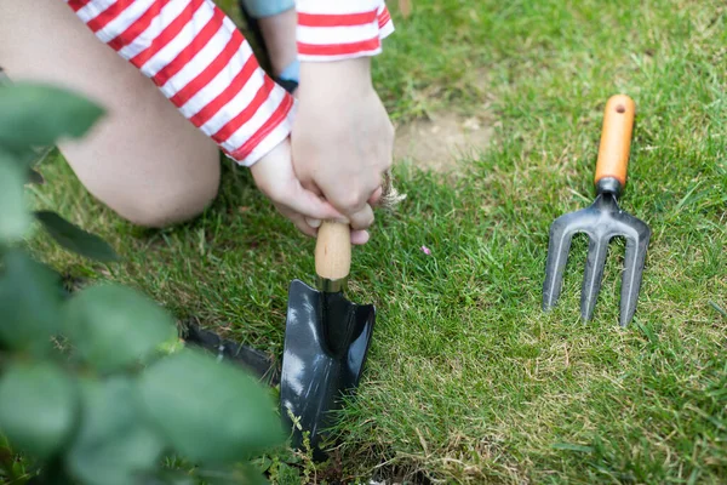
Give me the depth of the garden trowel near <321, 341>. Measure in mm. -> Its depth is about 891mm.
Roughly how far is the spot at pixel <147, 214> from the metal fork tine near <633, 275> in the actual scene, in mm? -> They're about 485mm apart.
Which of the two, the spot at pixel <462, 13> or the metal fork tine near <633, 275>, is further from the camera? -> The spot at pixel <462, 13> sits farther back.
Distance of the hand fork near <604, 221> from the lens, in mm? -> I'd say 918mm.
Looking at this photo, is the spot at pixel <339, 67> or the spot at pixel <147, 214> farther from where the picture was taken? -> The more distant is the spot at pixel <147, 214>.
So how far away from us is the spot at pixel <190, 318> in this picture, in mm? -> Estimated at 963mm.
